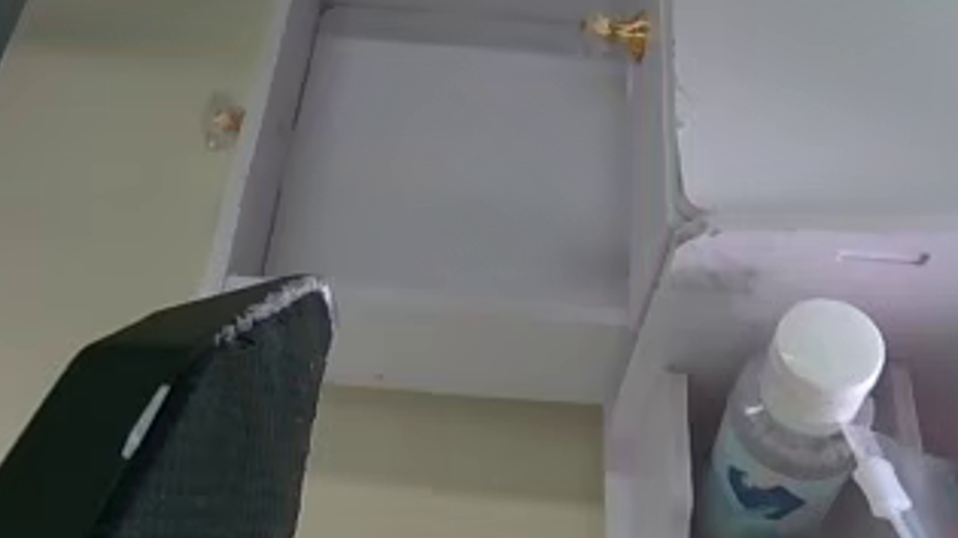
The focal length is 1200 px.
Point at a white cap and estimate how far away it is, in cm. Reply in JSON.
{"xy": [825, 351], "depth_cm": 24.1}
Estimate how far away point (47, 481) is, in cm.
6.3
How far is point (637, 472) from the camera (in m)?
0.31
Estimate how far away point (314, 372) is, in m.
0.10
